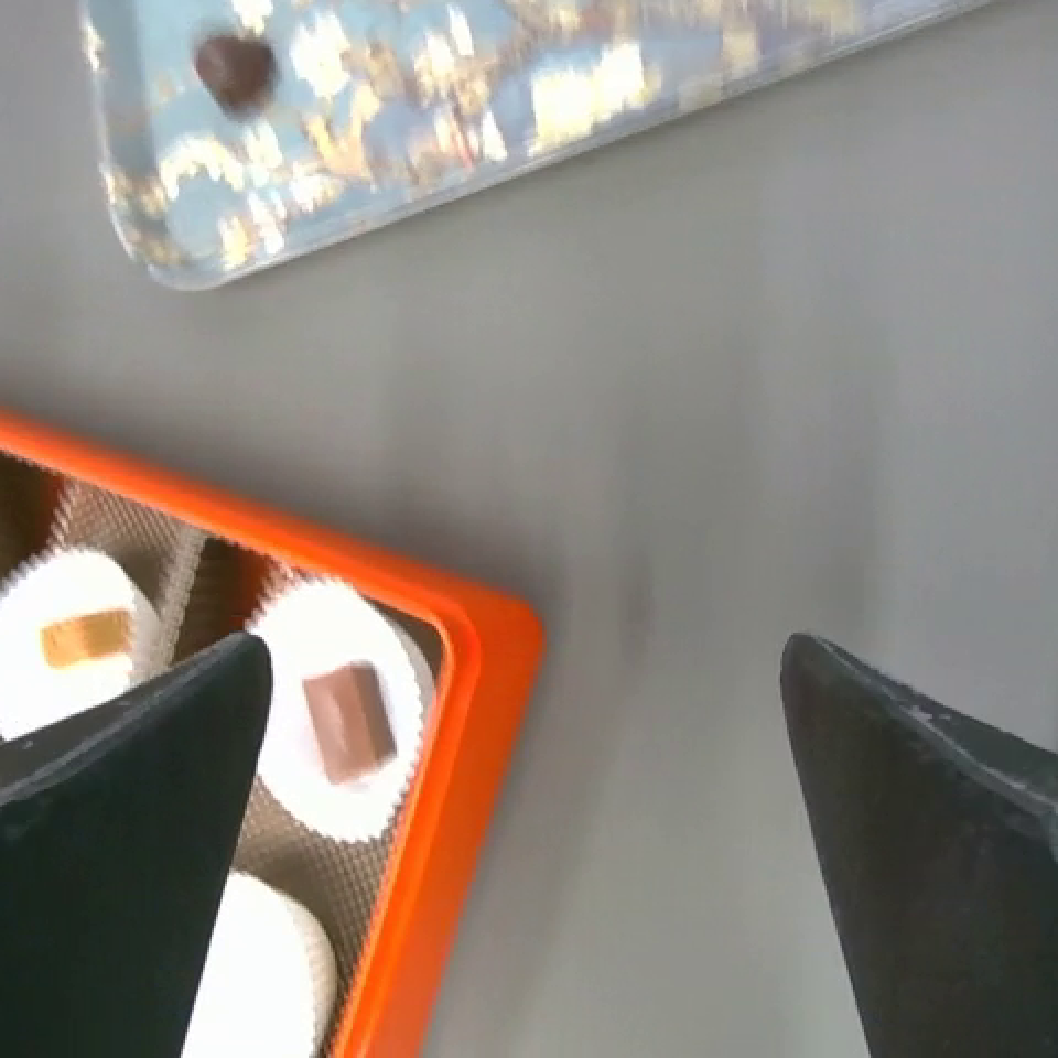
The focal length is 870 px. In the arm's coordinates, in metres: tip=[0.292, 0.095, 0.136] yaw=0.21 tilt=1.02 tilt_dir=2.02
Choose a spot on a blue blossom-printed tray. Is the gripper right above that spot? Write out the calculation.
Blue blossom-printed tray: pixel (503, 122)
Going straight down, the gripper lands at: (674, 640)
Offset right in the image ≈ -0.053 m
Offset up in the image ≈ 0.172 m
Image right, in the arm's axes = (cos(yaw), sin(yaw)) = (cos(0.21), sin(0.21)) = (0.978, 0.208)
Image up, in the arm's axes = (-sin(yaw), cos(yaw)) = (-0.208, 0.978)
Move = offset right × image right + offset up × image up = -0.053 × (0.978, 0.208) + 0.172 × (-0.208, 0.978) = (-0.088, 0.157) m
New position = tip + move = (0.292, 0.095) + (-0.088, 0.157) = (0.204, 0.252) m
Distance to move = √((-0.088)² + 0.157²) = 0.180 m
Lined up (within 0.02 m)? 0.180 ≥ 0.02, so no
